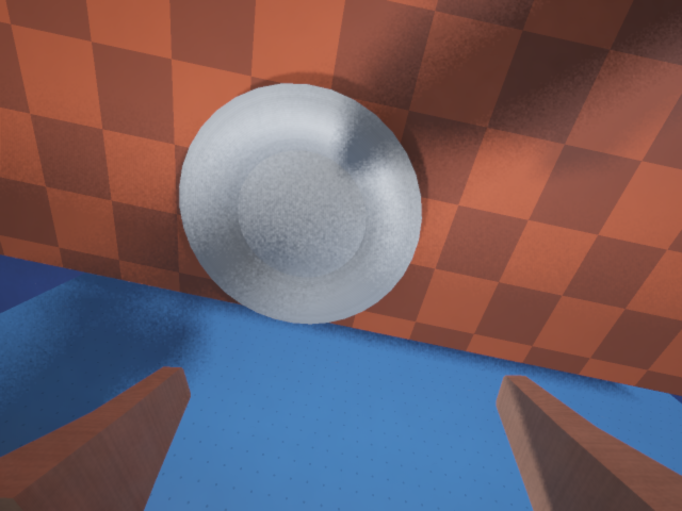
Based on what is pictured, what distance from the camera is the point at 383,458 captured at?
0.31 meters

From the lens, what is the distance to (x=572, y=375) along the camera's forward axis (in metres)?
0.52

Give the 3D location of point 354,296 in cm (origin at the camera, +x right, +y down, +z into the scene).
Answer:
(1.0, 3.1, 20.8)

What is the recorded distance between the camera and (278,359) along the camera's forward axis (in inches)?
16.35

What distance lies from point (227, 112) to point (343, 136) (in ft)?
0.23

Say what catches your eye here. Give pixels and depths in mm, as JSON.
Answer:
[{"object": "plate", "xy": [299, 203], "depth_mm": 193}]

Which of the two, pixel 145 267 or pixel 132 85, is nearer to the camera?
pixel 132 85

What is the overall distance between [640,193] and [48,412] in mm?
548

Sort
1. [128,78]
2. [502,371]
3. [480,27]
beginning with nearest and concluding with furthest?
1. [480,27]
2. [128,78]
3. [502,371]

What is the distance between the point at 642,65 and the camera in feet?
0.51

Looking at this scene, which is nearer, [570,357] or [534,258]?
[534,258]

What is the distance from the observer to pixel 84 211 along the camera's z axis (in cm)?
21.1

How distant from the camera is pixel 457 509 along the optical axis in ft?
0.93

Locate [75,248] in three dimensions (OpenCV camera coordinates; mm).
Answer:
(-213, -6, 224)

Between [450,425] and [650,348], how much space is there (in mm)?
235

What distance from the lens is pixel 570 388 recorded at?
19.11 inches

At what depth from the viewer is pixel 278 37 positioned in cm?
16.1

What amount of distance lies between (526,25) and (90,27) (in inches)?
9.85
